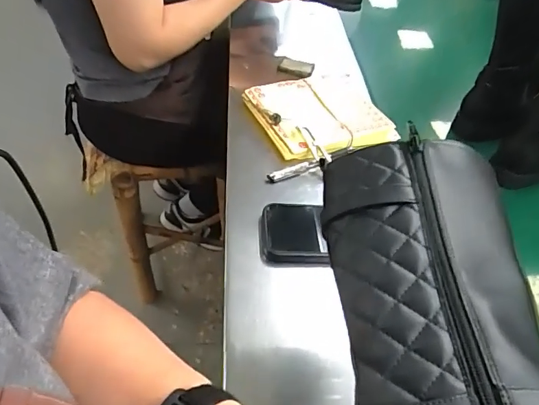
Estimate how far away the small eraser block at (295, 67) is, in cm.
80.9
